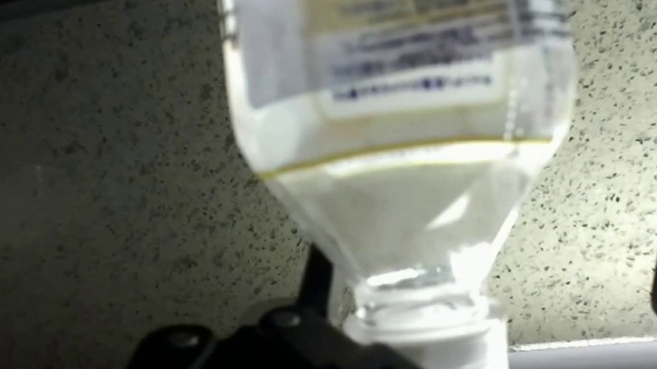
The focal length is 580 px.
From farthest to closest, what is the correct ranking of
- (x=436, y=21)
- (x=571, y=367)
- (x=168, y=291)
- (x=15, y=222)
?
1. (x=15, y=222)
2. (x=168, y=291)
3. (x=571, y=367)
4. (x=436, y=21)

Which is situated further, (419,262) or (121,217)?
(121,217)

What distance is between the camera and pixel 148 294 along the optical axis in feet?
1.41

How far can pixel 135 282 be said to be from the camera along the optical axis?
43.2cm

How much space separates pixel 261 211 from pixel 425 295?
267 millimetres

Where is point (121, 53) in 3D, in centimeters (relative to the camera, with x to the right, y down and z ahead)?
(-14.2, -9.1, 42.7)

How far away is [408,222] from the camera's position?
13.8cm

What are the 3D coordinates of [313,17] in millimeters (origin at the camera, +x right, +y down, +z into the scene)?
(-3, -37, 133)

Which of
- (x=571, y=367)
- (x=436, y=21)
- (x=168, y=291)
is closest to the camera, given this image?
(x=436, y=21)

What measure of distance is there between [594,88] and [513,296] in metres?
0.14

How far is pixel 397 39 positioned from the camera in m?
0.13

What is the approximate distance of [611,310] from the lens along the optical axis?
1.138 feet

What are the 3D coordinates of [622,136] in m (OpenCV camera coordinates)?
(0.181, -0.030, 0.342)

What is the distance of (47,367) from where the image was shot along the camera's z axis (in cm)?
45.4

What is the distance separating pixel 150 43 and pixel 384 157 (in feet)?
1.09

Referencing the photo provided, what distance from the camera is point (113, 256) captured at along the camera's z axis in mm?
435

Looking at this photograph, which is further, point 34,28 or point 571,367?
point 34,28

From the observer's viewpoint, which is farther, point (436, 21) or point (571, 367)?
point (571, 367)

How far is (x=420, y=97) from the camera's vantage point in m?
0.13

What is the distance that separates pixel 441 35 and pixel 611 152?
26.3cm

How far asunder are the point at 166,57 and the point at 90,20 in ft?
0.20

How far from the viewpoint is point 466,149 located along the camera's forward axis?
5.07 inches

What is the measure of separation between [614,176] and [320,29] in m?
0.28
